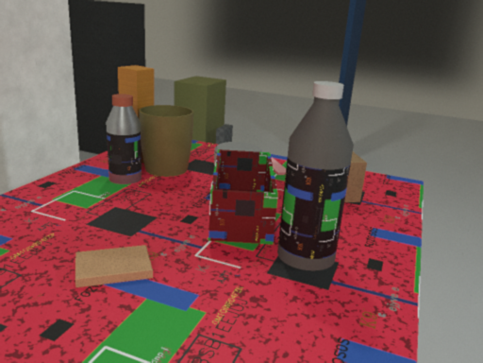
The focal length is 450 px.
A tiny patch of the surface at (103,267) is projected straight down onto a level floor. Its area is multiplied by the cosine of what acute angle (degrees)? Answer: 0 degrees
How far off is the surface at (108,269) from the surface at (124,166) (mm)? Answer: 259 mm
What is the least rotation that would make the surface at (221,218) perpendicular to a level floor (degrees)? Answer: 0 degrees
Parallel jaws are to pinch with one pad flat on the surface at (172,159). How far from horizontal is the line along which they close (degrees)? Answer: 7 degrees
